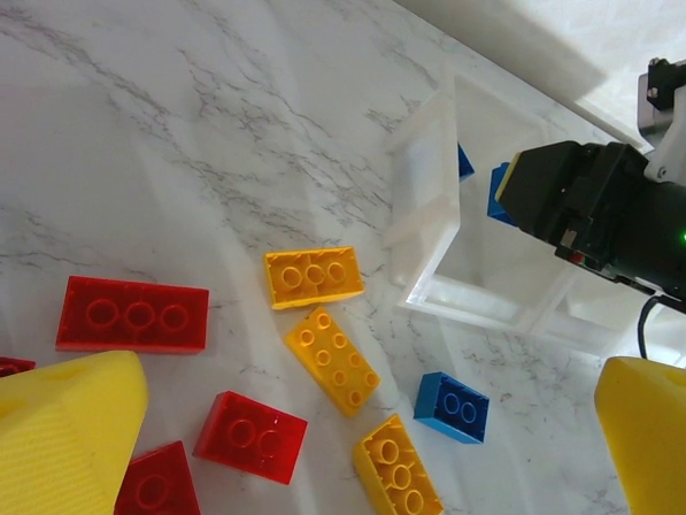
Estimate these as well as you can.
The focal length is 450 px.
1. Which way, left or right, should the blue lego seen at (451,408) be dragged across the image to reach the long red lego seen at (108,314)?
left
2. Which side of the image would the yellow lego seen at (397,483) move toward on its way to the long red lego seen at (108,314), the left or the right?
left
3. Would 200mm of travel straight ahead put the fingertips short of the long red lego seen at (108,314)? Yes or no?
no
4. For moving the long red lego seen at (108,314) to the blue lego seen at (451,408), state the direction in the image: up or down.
down
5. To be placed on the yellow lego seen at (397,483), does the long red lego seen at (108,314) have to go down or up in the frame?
down
